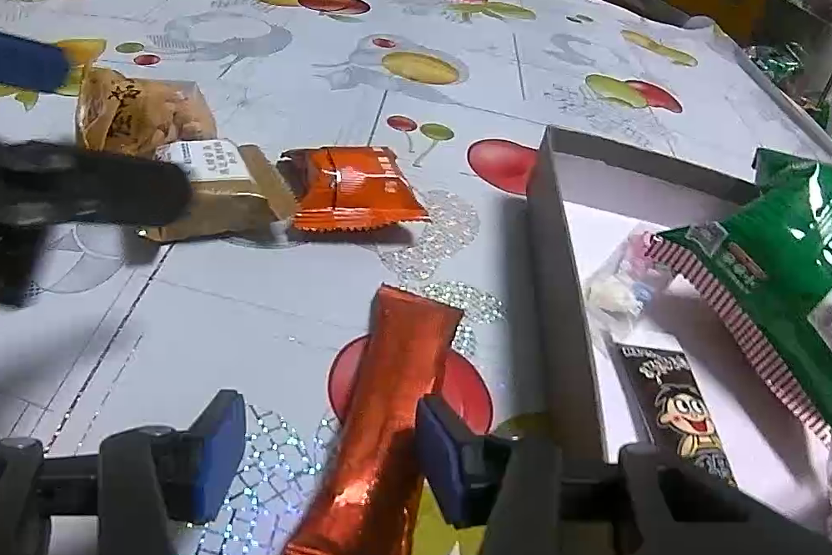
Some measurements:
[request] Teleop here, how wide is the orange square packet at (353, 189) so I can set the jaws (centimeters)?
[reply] Somewhere near 4.8 centimeters.
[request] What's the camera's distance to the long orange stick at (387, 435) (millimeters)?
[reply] I'd say 173 millimeters.
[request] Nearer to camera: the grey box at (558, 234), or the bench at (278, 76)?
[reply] The grey box is in front.
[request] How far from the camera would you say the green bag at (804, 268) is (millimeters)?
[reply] It's 179 millimeters away.
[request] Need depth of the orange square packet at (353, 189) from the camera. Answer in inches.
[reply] That's 10.0 inches.
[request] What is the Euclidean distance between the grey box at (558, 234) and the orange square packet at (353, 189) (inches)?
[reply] Just about 3.3 inches.
